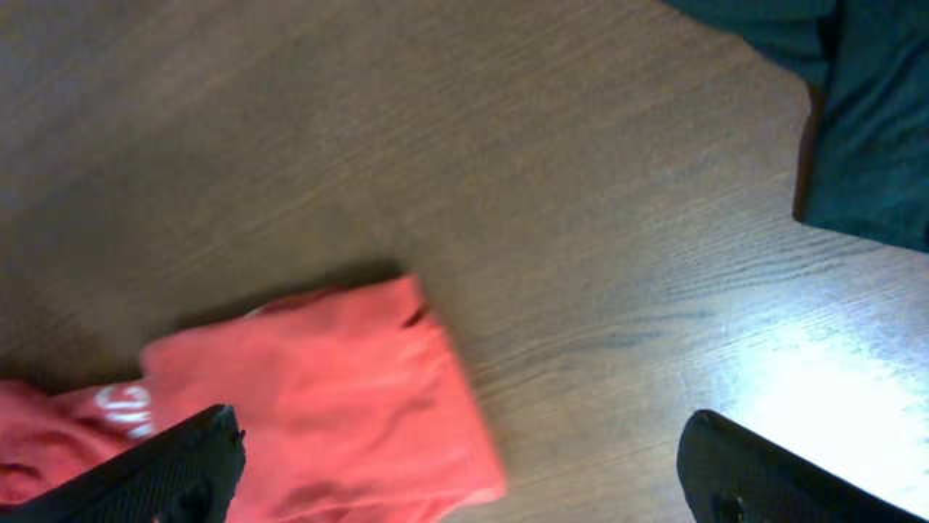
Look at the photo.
Give me the in-plane correction for aiming the gripper at the dark green cloth near <857, 116>.
21.3cm to the right, then 3.7cm up

The shirt near <321, 407> sideways from the fingers: how far?
10.5cm to the left

what's the forward distance to the dark green cloth near <857, 116> from the fingertips along the tool axis
19.0cm

What's the range from the camera to the shirt near <321, 407>?
35.0cm

